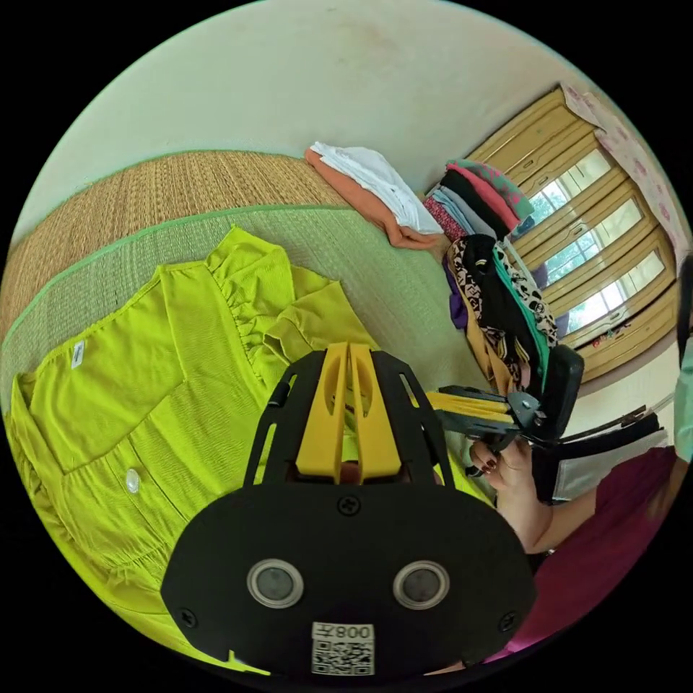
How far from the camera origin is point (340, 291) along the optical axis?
0.301 metres

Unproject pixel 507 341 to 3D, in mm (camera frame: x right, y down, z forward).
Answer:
(429, -32, 451)

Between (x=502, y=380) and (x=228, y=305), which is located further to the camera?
(x=502, y=380)

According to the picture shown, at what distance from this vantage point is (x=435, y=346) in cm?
40.0

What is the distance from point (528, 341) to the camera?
0.423 metres

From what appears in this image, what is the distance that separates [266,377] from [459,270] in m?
0.601

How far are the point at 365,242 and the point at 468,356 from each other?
0.370 metres

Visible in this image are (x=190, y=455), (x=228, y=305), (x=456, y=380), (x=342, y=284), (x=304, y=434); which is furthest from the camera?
(x=456, y=380)

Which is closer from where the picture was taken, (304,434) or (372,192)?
(304,434)

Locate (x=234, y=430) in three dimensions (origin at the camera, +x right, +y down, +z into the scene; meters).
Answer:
(-0.108, 0.073, 0.165)

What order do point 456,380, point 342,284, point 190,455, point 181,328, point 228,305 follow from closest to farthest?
point 190,455 → point 181,328 → point 228,305 → point 342,284 → point 456,380

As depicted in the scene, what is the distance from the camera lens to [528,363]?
46.0 cm

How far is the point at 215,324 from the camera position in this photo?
0.186 m

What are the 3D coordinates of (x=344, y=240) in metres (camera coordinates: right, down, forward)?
(-0.009, -0.228, 0.378)

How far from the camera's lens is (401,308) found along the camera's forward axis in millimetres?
385

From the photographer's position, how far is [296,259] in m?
0.296

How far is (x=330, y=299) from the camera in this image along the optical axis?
0.279 meters

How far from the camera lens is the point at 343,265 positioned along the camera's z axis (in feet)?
1.142

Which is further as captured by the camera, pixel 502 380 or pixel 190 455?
pixel 502 380

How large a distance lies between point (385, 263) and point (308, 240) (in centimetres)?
17.6

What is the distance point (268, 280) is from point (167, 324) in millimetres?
125

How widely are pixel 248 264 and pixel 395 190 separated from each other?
0.420 metres

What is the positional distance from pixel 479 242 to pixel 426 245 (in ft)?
0.614
